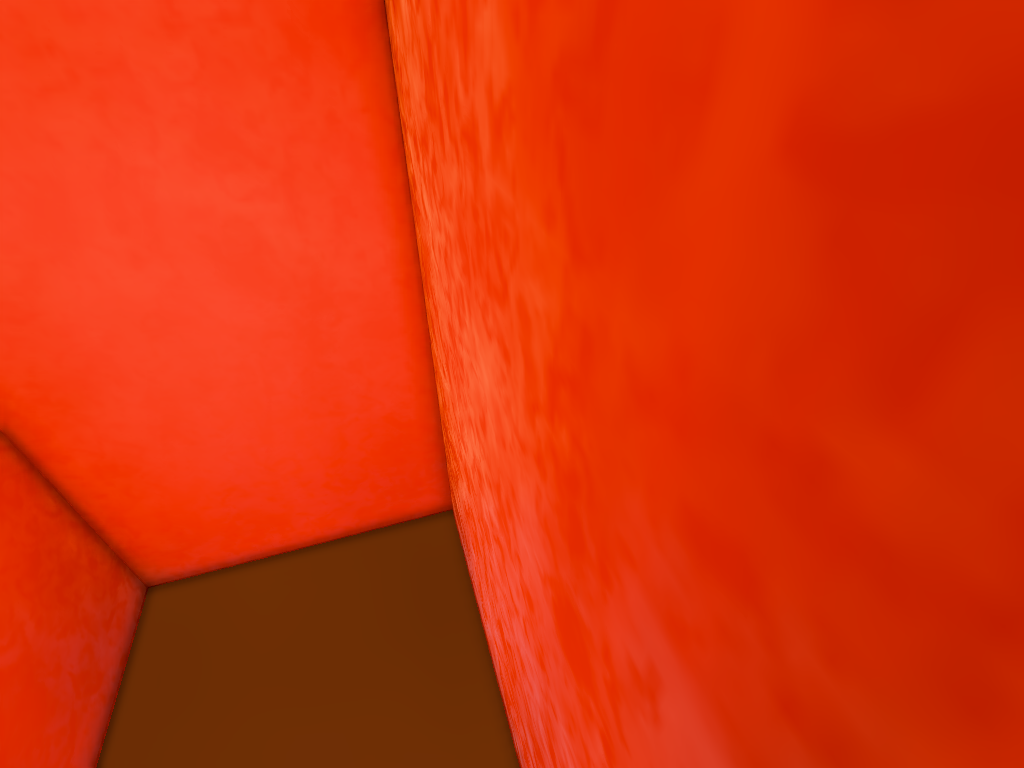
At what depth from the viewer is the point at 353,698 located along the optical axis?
0.645 metres

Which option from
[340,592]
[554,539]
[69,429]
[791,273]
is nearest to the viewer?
[791,273]

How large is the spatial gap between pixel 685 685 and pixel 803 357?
98mm

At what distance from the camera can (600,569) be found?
168mm

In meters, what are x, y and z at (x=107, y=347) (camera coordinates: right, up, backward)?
(-0.450, 0.041, -0.532)

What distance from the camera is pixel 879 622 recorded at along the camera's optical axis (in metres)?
0.065

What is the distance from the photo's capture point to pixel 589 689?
21.3 cm

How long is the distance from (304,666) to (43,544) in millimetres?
355

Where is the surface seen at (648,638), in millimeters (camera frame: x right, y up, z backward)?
(40, -74, -140)

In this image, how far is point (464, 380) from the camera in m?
0.407

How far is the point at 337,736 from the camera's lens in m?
0.612

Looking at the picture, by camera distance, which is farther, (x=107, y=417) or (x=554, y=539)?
(x=107, y=417)

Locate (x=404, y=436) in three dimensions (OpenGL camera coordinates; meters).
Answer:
(-0.167, -0.081, -0.743)

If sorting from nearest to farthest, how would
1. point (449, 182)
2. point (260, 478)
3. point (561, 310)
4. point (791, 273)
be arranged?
point (791, 273), point (561, 310), point (449, 182), point (260, 478)

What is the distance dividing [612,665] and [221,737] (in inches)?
27.22

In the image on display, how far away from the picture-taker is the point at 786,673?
85mm

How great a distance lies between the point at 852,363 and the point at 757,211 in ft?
0.085

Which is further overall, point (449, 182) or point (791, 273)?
point (449, 182)

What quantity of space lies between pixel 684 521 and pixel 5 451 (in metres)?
0.766

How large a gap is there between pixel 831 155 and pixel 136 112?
0.560 m

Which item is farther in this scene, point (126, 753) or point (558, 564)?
point (126, 753)

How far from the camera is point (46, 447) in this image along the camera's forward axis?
58.0cm

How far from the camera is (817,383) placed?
2.63 inches
